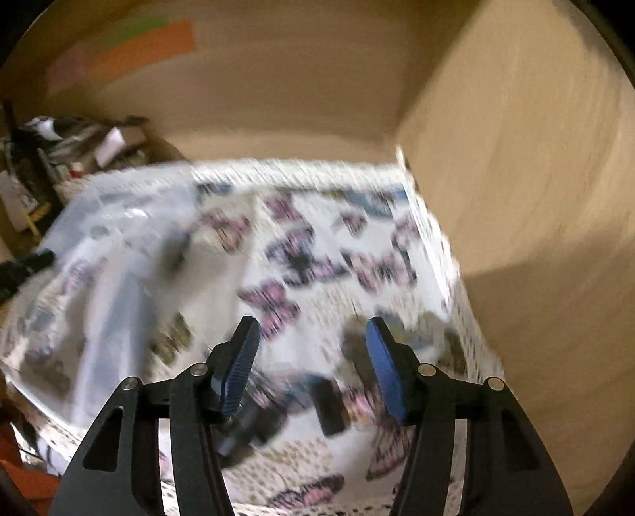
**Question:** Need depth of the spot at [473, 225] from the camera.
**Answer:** About 169 mm from the camera.

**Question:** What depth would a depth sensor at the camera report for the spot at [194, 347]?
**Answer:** About 171 mm.

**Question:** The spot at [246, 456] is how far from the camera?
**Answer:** I'd say 122 mm.

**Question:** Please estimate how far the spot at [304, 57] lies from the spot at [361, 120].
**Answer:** Around 132 mm, point to point.

